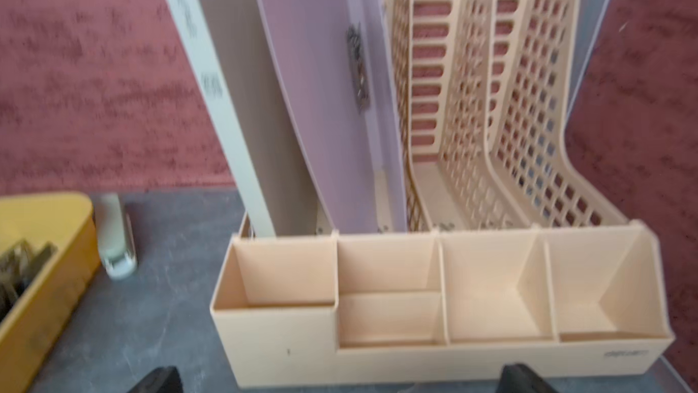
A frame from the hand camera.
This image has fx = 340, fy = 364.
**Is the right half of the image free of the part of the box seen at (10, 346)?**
yes

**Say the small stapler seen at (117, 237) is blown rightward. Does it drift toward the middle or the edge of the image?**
the middle

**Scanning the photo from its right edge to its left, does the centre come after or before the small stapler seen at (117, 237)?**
before

